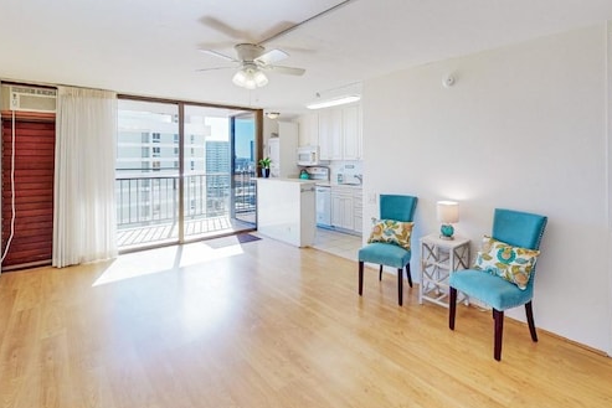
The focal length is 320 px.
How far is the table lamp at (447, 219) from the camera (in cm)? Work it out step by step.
Edges: (447, 200), (447, 239)
Real size ≈ 37.7 cm
Apparent size = 239 − 200 = 39 px
Distance from the camera = focal length × real size ÷ apparent size = 320 × 37.7 ÷ 39 = 309.3 cm
